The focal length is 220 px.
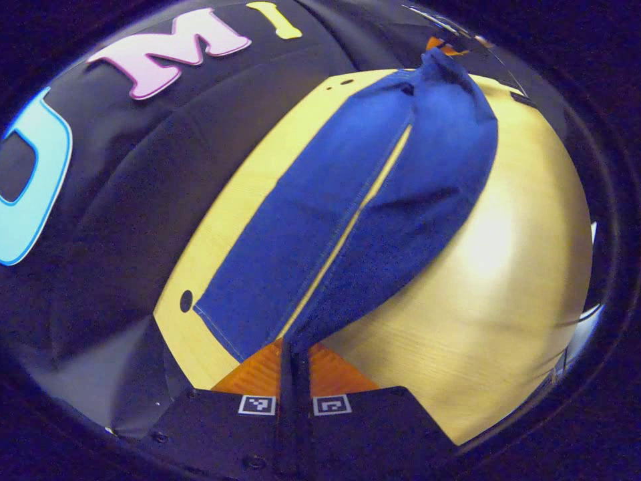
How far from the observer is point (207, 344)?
26.6 centimetres

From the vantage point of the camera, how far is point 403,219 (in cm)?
22.8

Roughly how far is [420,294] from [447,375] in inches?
4.08

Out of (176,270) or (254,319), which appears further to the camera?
(176,270)

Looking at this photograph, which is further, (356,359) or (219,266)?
(219,266)

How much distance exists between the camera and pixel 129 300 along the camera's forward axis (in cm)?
31.7

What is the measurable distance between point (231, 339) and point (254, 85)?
615 millimetres

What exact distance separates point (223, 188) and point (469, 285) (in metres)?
0.511

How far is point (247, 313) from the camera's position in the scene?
27.0 cm

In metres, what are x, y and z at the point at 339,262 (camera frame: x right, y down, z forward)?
(0.022, 0.028, 0.244)

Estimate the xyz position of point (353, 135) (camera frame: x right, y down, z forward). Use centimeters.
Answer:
(6.8, -22.4, 35.8)

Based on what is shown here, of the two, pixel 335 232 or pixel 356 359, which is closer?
pixel 356 359

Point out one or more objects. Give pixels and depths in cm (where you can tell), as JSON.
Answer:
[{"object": "yellow wood-grain table", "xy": [491, 320]}, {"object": "dark blue denim jeans", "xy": [336, 227], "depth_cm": 27.6}, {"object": "black cloth wall", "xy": [89, 220]}]

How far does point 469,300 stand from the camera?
0.549ft

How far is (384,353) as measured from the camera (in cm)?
18.0

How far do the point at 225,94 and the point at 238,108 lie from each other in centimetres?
5.5

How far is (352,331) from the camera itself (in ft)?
0.677

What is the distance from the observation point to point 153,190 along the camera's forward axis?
302 millimetres
